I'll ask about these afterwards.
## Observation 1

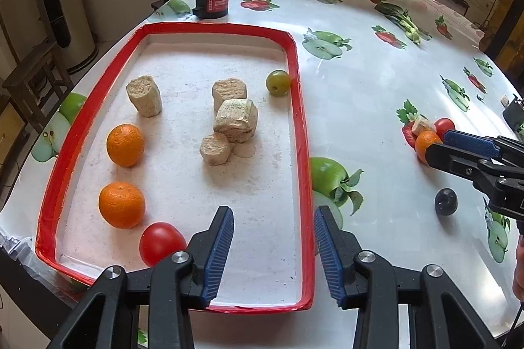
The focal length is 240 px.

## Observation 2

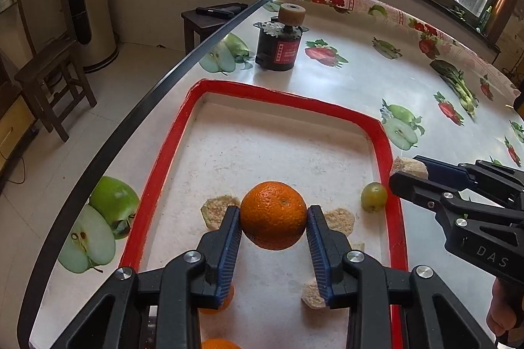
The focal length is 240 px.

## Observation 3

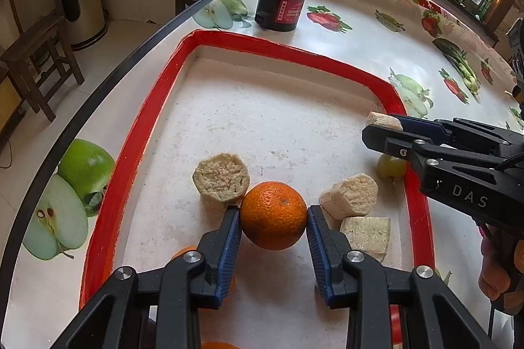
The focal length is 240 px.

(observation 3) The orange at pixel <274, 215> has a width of 3.3 centimeters.
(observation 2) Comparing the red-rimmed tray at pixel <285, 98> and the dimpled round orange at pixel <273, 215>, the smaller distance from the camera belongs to the dimpled round orange.
